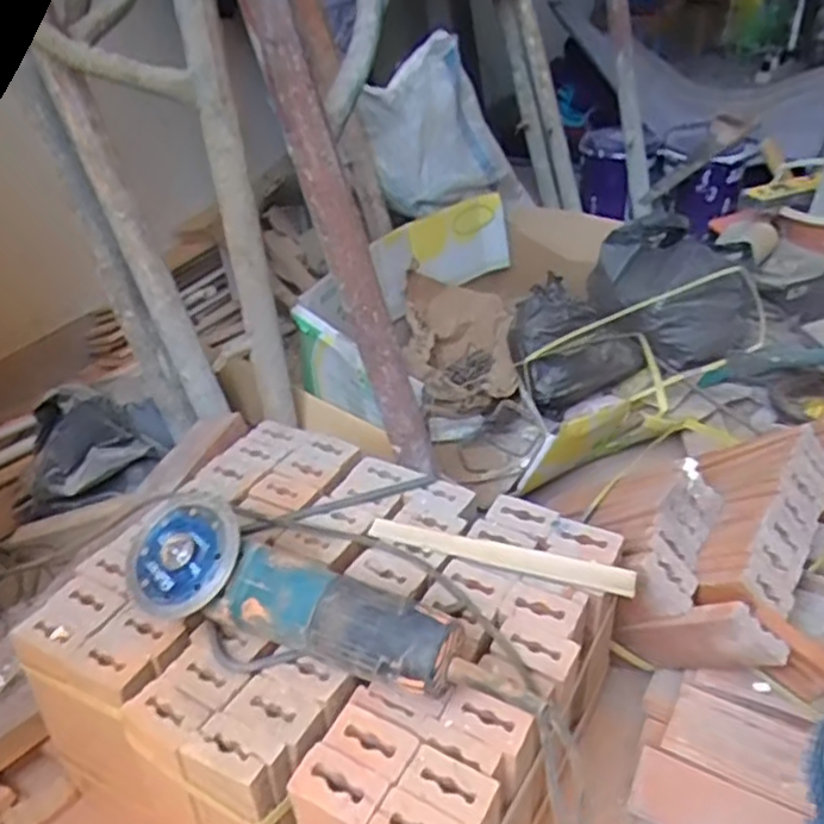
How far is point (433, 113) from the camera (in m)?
1.206
